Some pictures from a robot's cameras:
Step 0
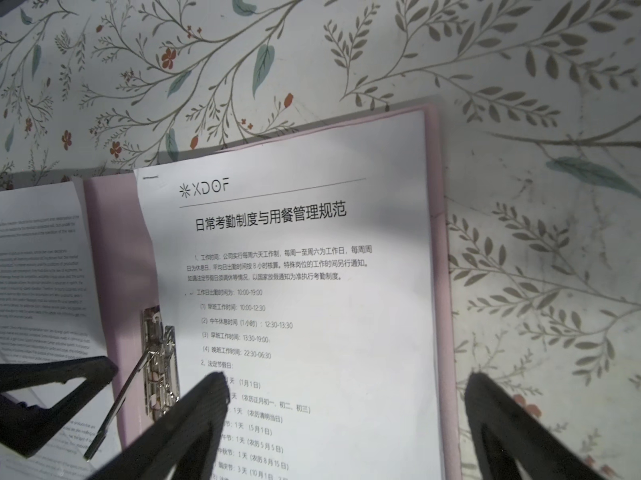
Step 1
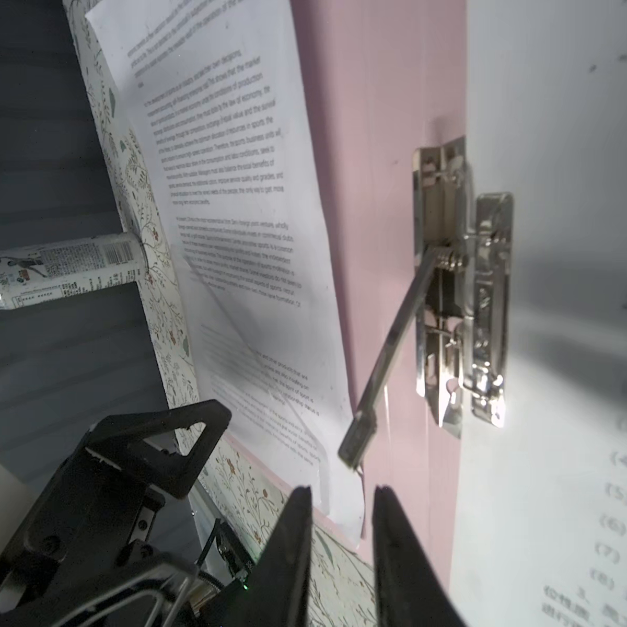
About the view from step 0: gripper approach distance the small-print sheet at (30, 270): 0.178 meters
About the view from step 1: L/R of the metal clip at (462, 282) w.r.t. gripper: Right
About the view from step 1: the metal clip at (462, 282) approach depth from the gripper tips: 0.039 meters
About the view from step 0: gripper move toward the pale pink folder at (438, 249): 0.050 meters to the right, 0.016 meters up, 0.063 meters forward
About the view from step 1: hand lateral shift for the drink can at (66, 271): 0.292 meters to the left
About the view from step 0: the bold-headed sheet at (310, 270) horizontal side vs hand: Left
